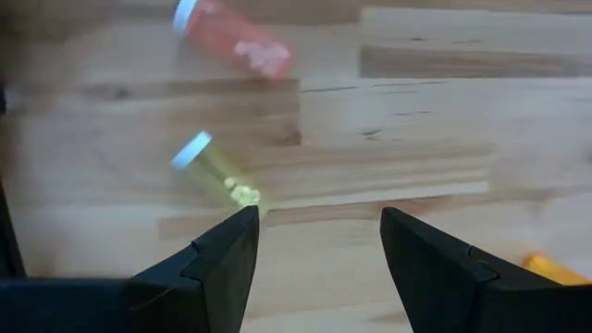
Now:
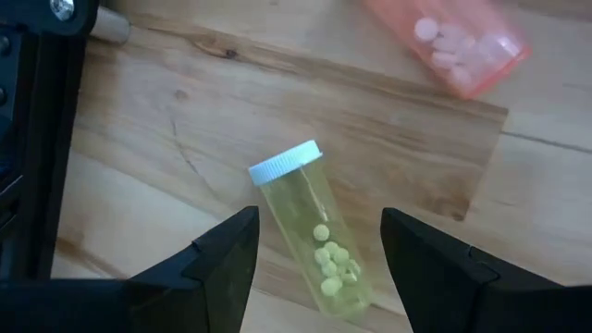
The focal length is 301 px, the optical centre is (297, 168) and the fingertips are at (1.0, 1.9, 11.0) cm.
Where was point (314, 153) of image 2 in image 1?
[207, 138]
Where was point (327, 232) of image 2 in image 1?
[232, 181]
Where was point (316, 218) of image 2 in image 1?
[223, 176]
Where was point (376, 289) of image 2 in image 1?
[270, 199]
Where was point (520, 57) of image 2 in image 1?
[290, 54]
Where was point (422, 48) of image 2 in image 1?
[242, 60]
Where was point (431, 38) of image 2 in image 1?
[245, 54]
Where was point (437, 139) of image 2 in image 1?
[270, 106]
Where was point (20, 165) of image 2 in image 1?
out of view
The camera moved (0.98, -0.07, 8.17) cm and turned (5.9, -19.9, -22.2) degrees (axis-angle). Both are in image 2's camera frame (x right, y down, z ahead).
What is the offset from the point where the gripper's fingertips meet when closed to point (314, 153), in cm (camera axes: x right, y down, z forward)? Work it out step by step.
Match in image 1: (207, 138)
Lens distortion: small
Without the rotation = (207, 138) rotated by (-5.9, 19.9, 22.2) degrees = (323, 158)
Disparity in x = 323 - 314 = 9 px, too small to triangulate
Estimated depth ~ 11.7 cm
Right of the camera = (x - centre x) * depth / focal length = (314 - 297) * 11.7 / 301 = 0.7 cm
Down from the camera = (y - centre y) * depth / focal length = (153 - 168) * 11.7 / 301 = -0.6 cm
From the fingertips = (right, down, depth) - fingertips = (0.7, -0.6, 11.7) - (1.0, 1.9, 11.0) = (-0.3, -2.5, 0.7) cm
Between the fingers? no
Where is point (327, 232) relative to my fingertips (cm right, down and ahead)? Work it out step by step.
Match in image 1: (232, 181)
Lens distortion: small
Without the rotation = (232, 181) rotated by (-5.9, 19.9, 22.2) degrees = (329, 206)
Disparity in y = 206 - 232 = -26 px
Pixels from centre = 206 - 168 = 38 px
Depth = (focal length * move down - pixels from centre * move ahead) / disparity = (301 * (-0.07) - 38 * 8.17) / (-26) = (-21.07 - 310.46) / (-26) = -331.53 / (-26) = 12.8 cm
Right of the camera = (x - centre x) * depth / focal length = (327 - 297) * 12.8 / 301 = 1.3 cm
Down from the camera = (y - centre y) * depth / focal length = (232 - 168) * 12.8 / 301 = 2.7 cm
From the fingertips = (right, down, depth) - fingertips = (1.3, 2.7, 12.8) - (1.0, 1.9, 11.0) = (0.3, 0.8, 1.8) cm
Between the fingers? maybe
